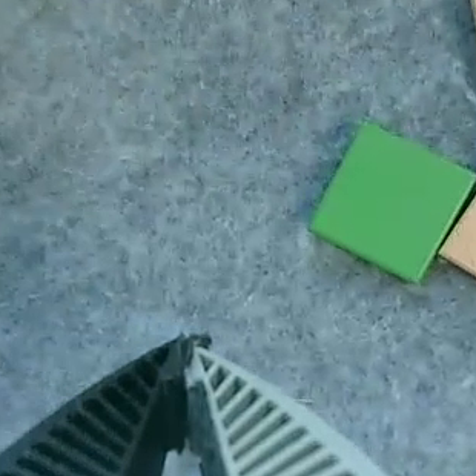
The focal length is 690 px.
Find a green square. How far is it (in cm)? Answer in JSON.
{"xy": [393, 201], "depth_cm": 19.5}
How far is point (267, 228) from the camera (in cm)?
21.7
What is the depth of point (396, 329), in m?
0.206
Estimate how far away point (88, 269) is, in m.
0.236
